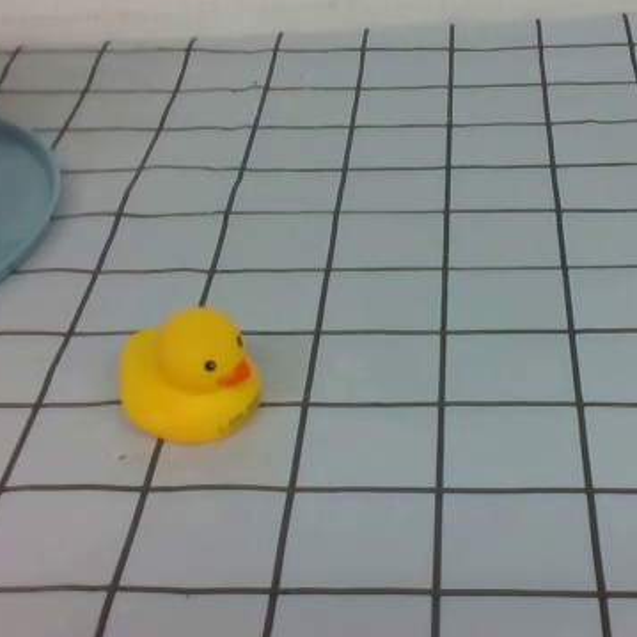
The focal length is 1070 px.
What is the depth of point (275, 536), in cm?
28.0
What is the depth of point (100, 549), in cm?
27.9
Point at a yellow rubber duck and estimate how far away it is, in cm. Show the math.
Position in the image: (190, 378)
Opposite edges: (125, 412), (246, 352)
Span in the image = √((246 − 125)² + (412 − 352)²) = 135 px
Actual span ≈ 3.9 cm
Depth = focal length × actual span ÷ span in the image = 1070 × 3.9 ÷ 135 = 30.9 cm
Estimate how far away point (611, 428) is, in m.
0.306
